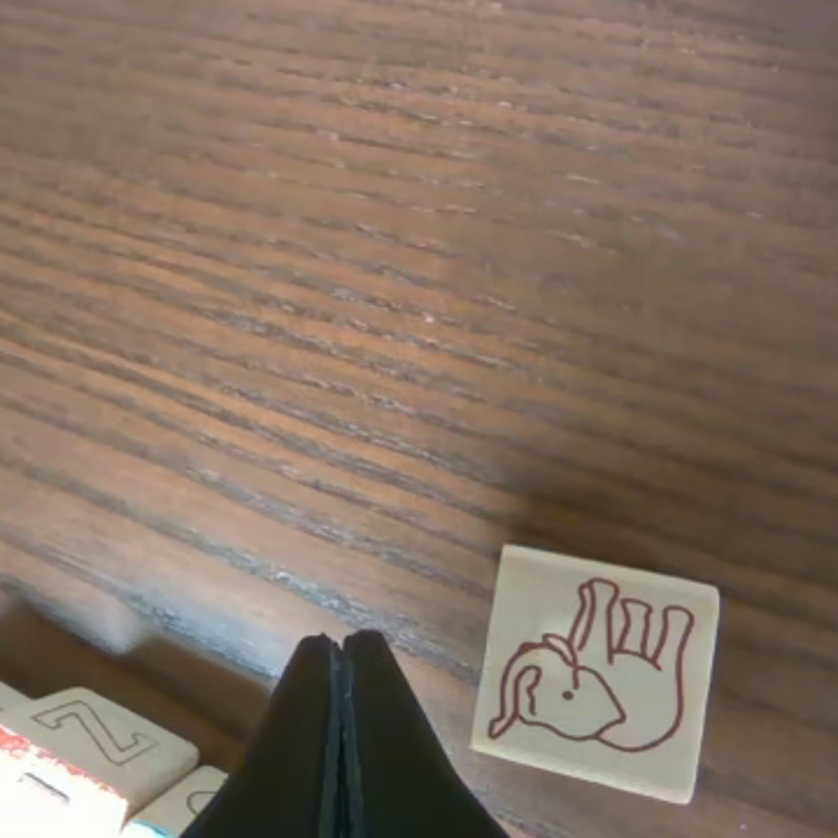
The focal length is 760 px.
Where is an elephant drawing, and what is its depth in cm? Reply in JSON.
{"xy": [594, 683], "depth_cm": 10.4}
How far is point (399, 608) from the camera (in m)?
0.141
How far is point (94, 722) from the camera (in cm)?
13.6
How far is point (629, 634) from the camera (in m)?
0.104
